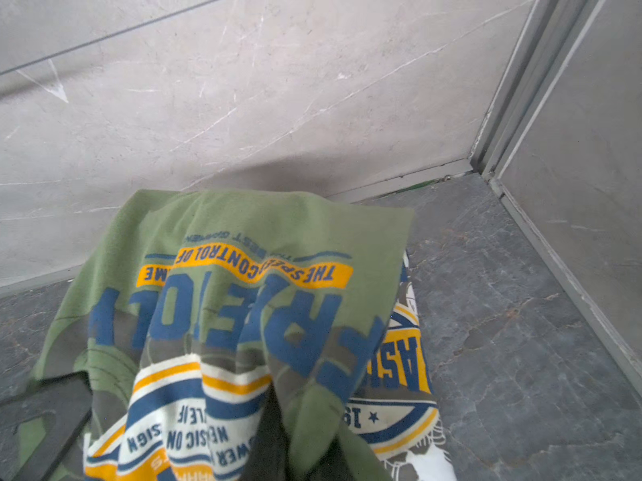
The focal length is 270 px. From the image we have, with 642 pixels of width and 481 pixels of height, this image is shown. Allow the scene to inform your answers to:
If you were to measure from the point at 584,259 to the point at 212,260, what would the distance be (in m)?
0.38

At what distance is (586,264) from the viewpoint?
12.27 inches

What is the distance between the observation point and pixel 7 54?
0.620ft

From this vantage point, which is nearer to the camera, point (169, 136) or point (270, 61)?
point (270, 61)

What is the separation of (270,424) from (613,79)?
356mm

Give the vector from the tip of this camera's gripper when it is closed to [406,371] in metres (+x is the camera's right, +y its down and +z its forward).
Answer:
(0.074, 0.046, 0.123)

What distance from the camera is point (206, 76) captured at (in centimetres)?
23.0

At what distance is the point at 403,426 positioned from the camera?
199mm

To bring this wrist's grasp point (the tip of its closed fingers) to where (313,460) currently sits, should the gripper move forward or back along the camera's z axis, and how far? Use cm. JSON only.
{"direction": "back", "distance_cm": 3.3}

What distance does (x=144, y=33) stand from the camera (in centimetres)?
19.8

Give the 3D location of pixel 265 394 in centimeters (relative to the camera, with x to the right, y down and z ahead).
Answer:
(-1.8, 4.5, 8.4)

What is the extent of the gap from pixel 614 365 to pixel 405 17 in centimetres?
32.9

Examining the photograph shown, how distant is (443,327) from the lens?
10.94 inches

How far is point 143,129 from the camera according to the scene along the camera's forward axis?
253 millimetres

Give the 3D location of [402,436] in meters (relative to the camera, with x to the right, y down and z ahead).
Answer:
(0.057, 0.130, 0.196)

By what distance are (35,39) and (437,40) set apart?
1.072ft

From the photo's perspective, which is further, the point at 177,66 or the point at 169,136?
the point at 169,136

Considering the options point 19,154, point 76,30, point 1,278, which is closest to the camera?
point 76,30

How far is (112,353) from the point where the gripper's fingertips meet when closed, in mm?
102

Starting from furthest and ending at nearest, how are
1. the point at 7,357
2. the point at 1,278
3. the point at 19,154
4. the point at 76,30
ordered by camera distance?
the point at 1,278 → the point at 7,357 → the point at 19,154 → the point at 76,30

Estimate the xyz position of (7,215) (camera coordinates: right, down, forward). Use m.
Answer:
(-0.376, -0.029, 0.295)

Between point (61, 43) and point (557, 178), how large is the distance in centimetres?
47.9

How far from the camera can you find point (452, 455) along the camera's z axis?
9.03 inches

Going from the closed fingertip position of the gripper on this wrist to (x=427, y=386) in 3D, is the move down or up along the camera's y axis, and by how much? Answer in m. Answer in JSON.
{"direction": "down", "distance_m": 0.054}

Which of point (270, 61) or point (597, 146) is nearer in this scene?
point (270, 61)

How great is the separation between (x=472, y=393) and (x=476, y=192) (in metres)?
0.21

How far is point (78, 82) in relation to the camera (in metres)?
0.21
